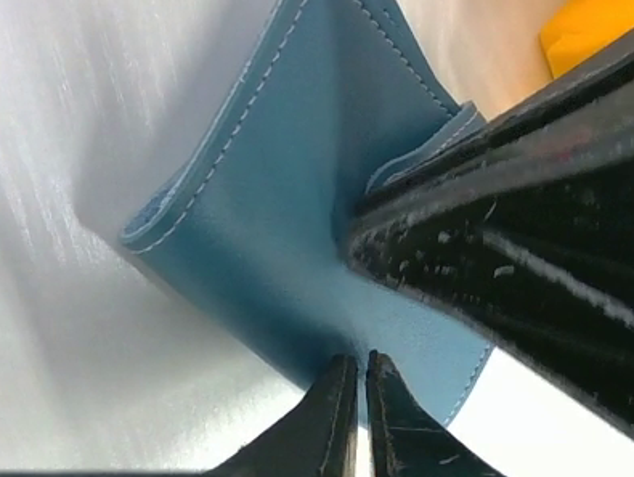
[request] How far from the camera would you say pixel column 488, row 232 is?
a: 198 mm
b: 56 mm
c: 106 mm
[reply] c
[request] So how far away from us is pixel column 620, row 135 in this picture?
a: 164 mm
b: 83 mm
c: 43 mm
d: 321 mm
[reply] b
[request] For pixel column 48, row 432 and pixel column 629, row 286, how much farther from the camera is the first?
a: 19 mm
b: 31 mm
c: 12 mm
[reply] b
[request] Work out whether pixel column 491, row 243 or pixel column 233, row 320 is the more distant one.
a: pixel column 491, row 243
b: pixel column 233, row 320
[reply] b
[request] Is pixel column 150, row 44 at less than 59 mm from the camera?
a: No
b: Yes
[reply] a
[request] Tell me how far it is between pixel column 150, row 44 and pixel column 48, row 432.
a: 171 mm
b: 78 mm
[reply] b
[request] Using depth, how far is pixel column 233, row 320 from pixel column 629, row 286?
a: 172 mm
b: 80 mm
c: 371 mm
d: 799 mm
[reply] b
